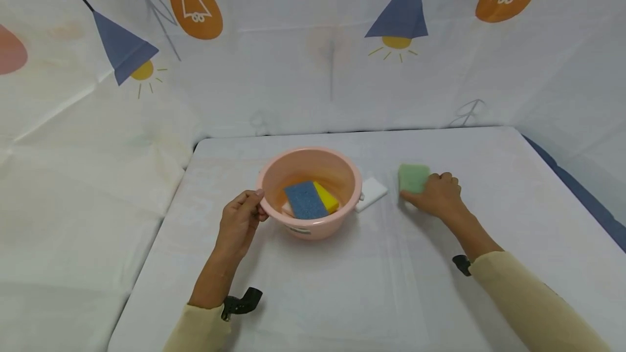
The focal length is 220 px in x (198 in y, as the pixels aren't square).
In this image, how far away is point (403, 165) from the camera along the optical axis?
1.912 ft

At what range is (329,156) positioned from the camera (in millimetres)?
508

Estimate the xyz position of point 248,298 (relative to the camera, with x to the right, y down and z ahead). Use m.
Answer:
(-0.107, 0.222, 0.369)

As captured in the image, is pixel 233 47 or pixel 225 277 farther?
pixel 233 47

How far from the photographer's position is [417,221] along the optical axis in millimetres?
520

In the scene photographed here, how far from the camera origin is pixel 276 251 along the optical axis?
493mm

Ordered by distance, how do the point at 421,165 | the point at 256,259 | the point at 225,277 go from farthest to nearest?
1. the point at 421,165
2. the point at 256,259
3. the point at 225,277

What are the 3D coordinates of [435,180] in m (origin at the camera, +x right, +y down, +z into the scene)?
(0.266, 0.009, 0.486)

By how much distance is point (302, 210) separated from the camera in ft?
1.51

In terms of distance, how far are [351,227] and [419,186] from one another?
0.626ft

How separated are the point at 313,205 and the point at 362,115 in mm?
374

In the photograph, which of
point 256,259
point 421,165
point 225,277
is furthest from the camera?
point 421,165

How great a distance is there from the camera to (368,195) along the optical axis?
54.8 centimetres

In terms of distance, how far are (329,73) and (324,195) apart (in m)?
0.35

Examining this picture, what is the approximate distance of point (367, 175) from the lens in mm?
587

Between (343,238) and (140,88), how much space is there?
58.0 cm

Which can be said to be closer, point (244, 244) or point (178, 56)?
point (244, 244)

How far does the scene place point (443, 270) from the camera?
0.45 m

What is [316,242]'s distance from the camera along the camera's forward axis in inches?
19.78

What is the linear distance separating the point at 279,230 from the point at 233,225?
0.17 meters

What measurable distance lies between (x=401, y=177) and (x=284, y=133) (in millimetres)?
395

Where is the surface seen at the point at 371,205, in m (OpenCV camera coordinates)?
(0.146, 0.079, 0.555)

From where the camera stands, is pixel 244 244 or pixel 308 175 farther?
pixel 308 175
